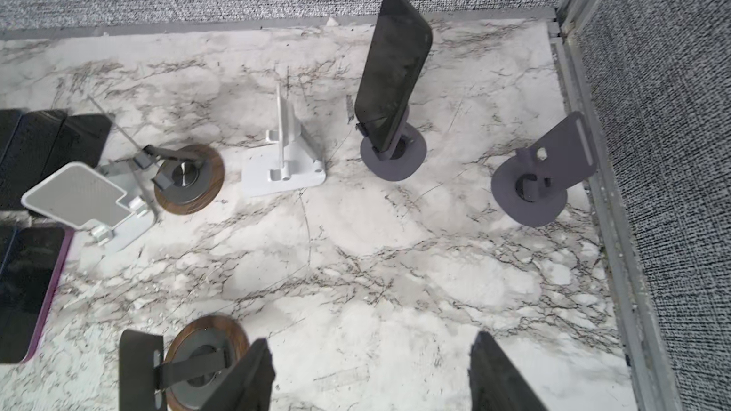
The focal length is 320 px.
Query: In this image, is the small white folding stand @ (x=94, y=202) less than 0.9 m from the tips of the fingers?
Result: yes
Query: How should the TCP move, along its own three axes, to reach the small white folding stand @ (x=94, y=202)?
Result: 0.303 m to the left / 0.105 m down / 0.257 m forward
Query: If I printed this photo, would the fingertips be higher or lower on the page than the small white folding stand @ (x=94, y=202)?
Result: lower
